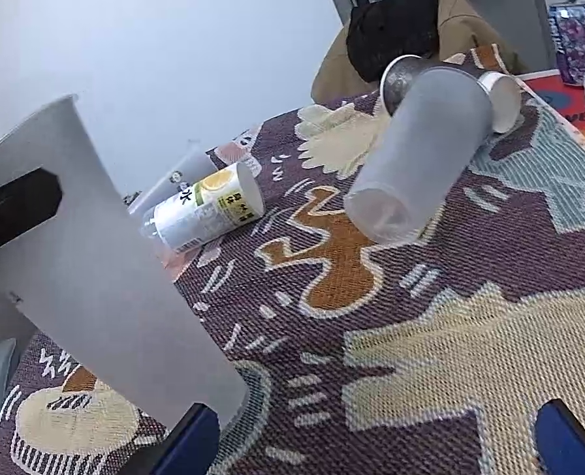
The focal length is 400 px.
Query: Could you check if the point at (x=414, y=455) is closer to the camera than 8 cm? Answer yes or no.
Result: No.
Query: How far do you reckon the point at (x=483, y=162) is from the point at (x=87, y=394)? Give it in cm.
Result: 40.8 cm.
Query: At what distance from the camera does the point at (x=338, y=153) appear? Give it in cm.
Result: 48.3 cm.
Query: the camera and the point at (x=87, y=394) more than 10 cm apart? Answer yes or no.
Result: Yes.
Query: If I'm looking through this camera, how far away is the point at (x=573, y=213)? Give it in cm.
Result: 21.4 cm.
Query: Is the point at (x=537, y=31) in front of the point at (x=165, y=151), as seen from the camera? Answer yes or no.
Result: Yes.
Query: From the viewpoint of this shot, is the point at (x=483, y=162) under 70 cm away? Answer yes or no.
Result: Yes.
